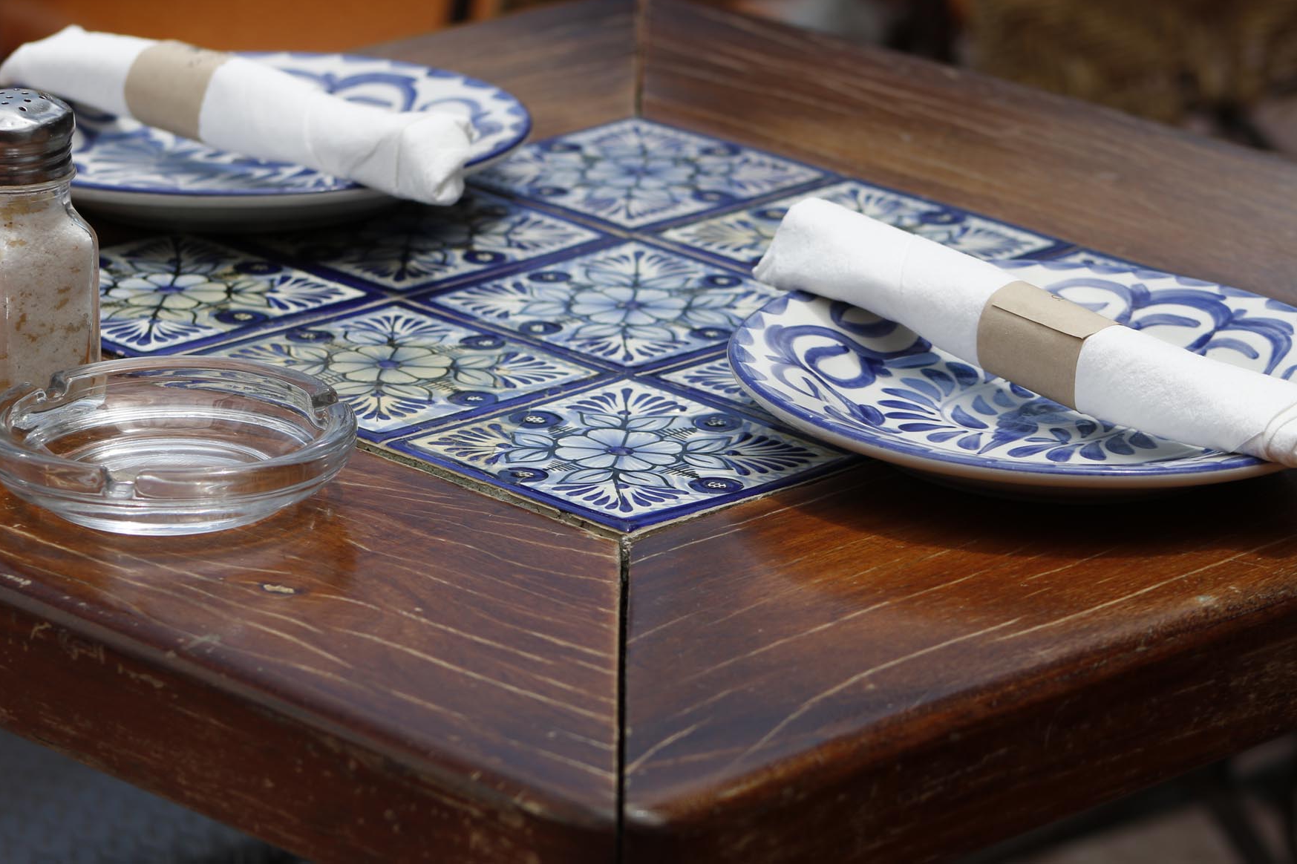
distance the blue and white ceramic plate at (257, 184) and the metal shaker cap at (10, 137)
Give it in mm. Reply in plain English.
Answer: I get 233 millimetres.
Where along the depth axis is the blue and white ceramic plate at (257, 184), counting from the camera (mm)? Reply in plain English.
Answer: Somewhere near 1046 millimetres.
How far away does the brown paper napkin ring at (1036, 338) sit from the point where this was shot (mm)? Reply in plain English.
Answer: About 857 millimetres.
